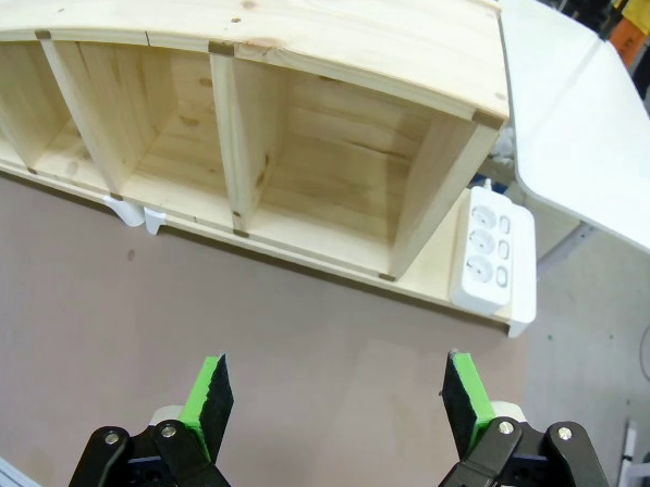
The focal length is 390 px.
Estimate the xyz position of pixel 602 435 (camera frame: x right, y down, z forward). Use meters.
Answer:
(1.240, 0.847, 1.302)

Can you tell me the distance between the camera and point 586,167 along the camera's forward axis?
30.08 inches

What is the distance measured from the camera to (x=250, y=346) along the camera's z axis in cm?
48.2

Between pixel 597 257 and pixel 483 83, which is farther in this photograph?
pixel 597 257

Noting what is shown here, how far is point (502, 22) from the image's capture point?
106.5 centimetres

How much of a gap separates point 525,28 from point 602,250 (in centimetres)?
133.1

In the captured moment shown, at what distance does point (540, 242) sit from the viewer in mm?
1712

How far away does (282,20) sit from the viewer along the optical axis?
0.260 metres

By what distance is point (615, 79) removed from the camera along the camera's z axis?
106.3 cm

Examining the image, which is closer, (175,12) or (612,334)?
(175,12)

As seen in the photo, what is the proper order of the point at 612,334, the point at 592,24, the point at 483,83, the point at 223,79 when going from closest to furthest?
the point at 483,83, the point at 223,79, the point at 612,334, the point at 592,24

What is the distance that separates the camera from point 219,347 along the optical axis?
47.5 centimetres

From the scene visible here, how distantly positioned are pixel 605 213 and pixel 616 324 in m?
1.313

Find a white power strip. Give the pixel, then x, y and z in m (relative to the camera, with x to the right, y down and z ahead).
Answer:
(490, 257), at (0.214, 0.017, 0.481)

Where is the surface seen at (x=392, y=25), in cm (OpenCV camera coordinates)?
(5.2, -17.1, 27.5)

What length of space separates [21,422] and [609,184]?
120.2 centimetres

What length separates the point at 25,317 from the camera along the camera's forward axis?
446mm

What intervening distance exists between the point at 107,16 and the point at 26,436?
0.506 m
